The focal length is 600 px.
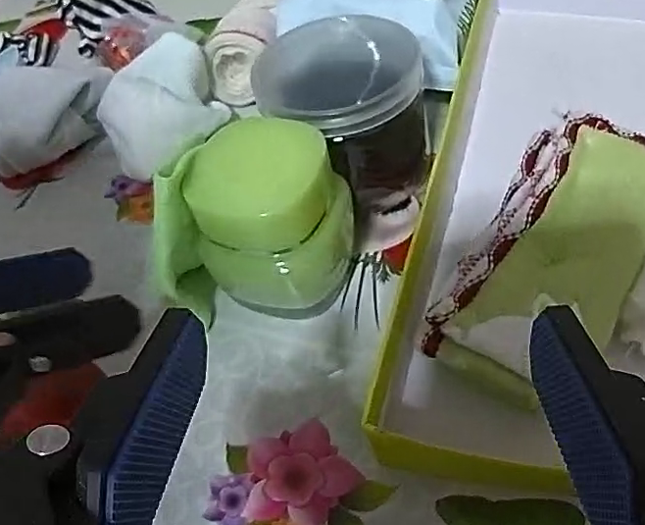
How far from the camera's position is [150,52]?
29.0 cm

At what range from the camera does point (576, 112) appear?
0.870 feet

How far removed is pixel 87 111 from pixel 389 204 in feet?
0.56

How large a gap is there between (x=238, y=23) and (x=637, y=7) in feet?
0.76

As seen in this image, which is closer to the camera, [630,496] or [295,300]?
[630,496]

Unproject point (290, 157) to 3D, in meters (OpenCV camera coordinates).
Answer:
(-0.011, -0.035, 0.199)

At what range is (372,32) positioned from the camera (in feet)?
0.78

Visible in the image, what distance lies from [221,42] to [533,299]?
0.20 metres

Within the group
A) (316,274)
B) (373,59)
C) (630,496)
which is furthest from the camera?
(373,59)

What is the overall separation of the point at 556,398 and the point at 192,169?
0.15 meters

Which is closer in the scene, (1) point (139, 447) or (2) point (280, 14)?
(1) point (139, 447)

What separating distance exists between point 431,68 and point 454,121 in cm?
3.6

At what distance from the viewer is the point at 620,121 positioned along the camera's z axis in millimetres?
256

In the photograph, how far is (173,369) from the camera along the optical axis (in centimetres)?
10.3

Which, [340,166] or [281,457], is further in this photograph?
[340,166]

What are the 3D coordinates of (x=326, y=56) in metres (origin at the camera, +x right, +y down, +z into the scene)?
(0.001, -0.085, 0.240)

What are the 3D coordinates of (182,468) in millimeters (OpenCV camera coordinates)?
(-49, 74, 202)

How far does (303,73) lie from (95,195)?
0.441ft

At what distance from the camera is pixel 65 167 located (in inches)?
12.56

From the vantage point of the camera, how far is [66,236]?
0.932ft

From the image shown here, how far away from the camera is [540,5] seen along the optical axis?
0.32 meters

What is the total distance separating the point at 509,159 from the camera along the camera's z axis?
256 mm

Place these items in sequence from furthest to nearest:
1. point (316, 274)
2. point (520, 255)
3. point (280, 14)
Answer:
1. point (280, 14)
2. point (316, 274)
3. point (520, 255)
